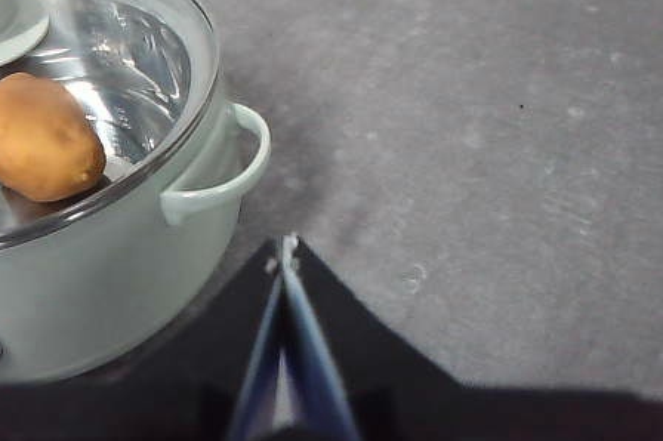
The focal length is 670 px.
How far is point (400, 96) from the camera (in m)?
0.537
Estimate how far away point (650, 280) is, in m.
0.408
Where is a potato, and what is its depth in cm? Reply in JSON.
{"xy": [40, 147], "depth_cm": 37.2}
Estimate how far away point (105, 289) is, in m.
0.321
